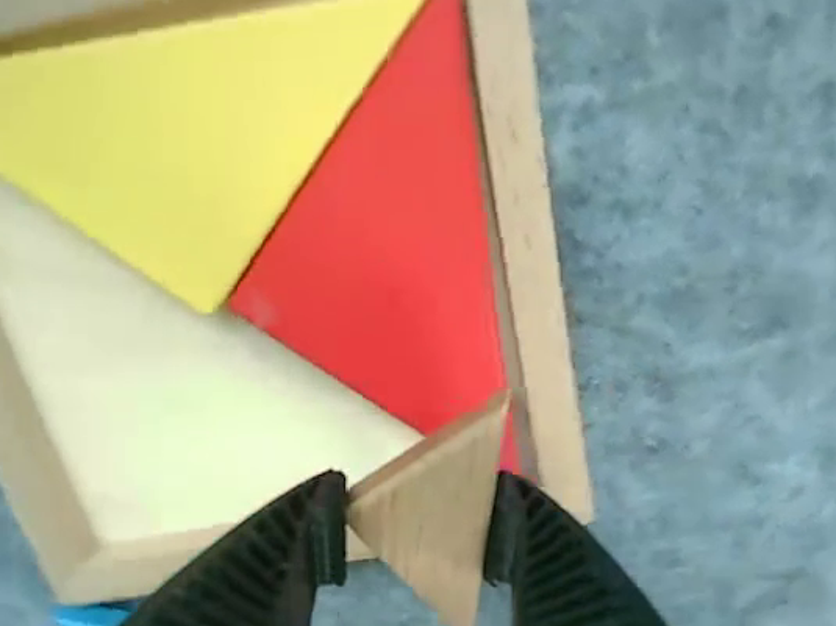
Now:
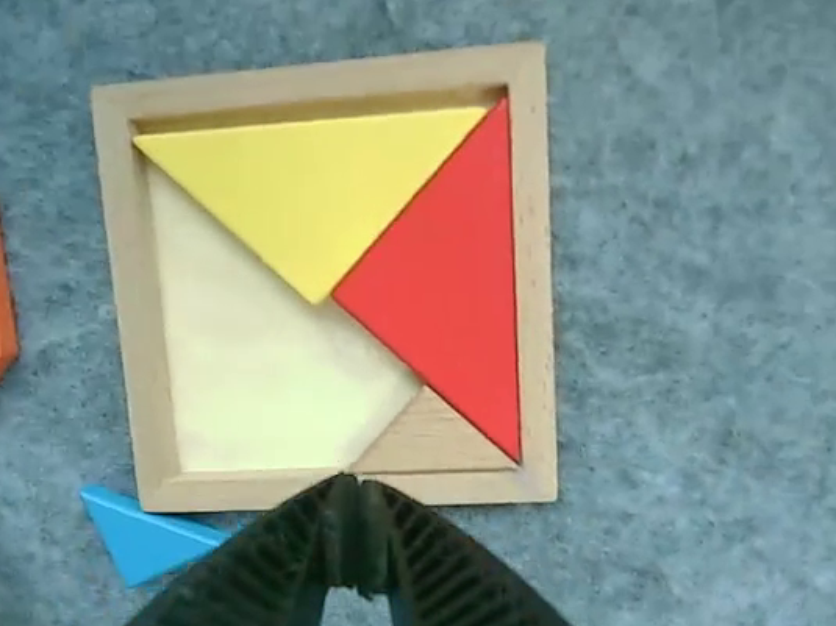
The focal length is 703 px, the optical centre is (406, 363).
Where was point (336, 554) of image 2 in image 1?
on the gripper
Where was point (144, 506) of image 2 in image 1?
out of view
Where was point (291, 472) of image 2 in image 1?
hidden
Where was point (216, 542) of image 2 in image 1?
out of view
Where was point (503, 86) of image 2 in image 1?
out of view
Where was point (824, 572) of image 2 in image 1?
out of view
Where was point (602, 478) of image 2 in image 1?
[714, 480]
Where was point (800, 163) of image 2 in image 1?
out of view
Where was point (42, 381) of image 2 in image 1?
out of view
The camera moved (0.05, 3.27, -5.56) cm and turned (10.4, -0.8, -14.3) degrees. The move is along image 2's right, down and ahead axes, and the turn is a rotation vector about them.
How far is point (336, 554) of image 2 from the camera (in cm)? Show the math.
Match in image 1: it moves with the camera, so can't triangulate
Depth ≈ 11.3 cm
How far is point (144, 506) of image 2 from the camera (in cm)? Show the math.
Match in image 1: out of view, so can't triangulate
Depth ≈ 20.4 cm
